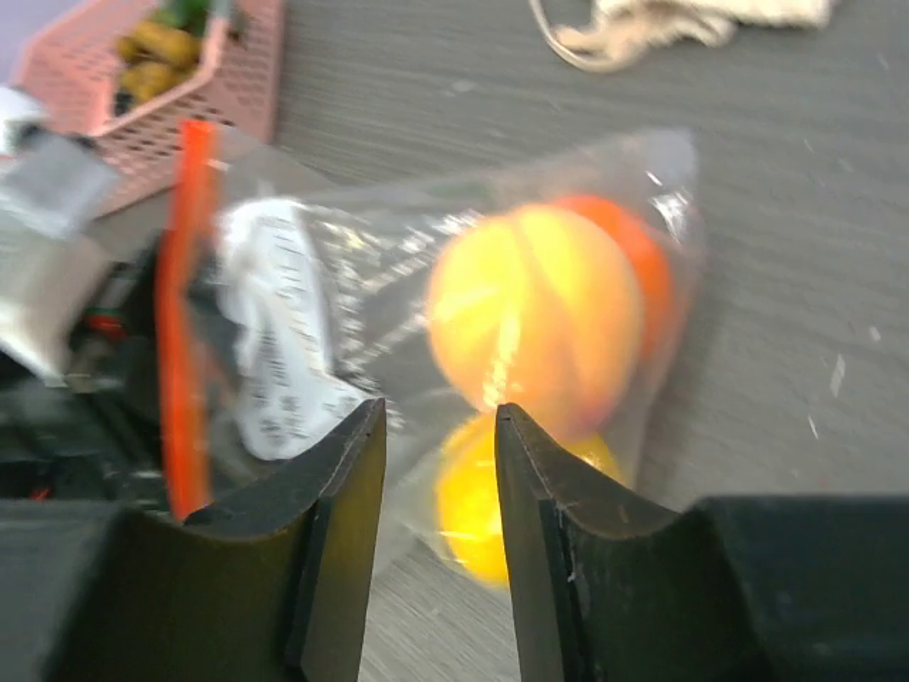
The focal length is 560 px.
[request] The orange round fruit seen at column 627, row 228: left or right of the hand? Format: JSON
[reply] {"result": "right"}
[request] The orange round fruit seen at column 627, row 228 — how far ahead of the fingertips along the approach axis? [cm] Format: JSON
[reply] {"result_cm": 11.3}
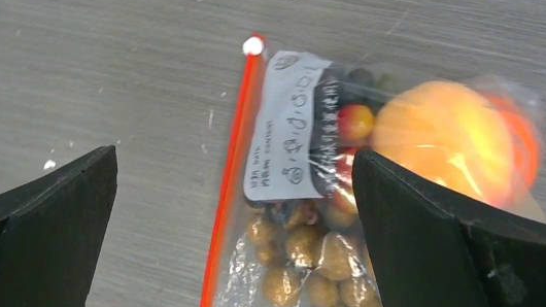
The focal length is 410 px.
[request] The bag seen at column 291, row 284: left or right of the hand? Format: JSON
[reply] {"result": "right"}
